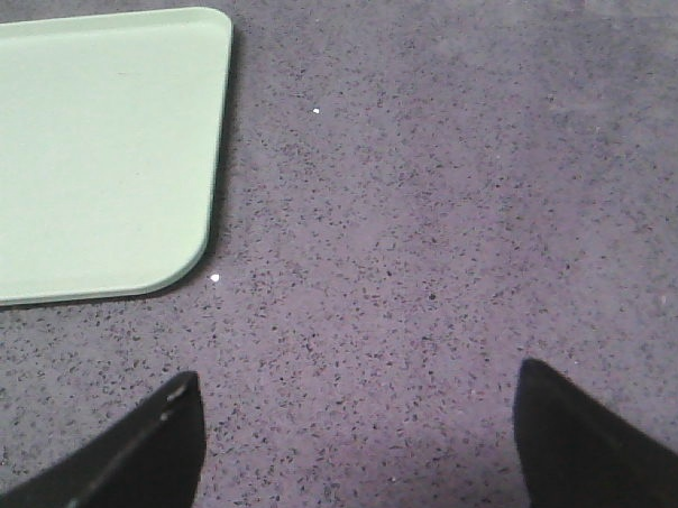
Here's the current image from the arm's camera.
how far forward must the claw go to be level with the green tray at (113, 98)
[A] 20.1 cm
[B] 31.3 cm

B

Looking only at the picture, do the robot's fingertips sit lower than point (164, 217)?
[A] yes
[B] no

A

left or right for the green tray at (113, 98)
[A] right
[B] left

B

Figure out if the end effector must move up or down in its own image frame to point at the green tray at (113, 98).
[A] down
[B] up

B

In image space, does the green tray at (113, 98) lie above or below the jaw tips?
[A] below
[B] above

B

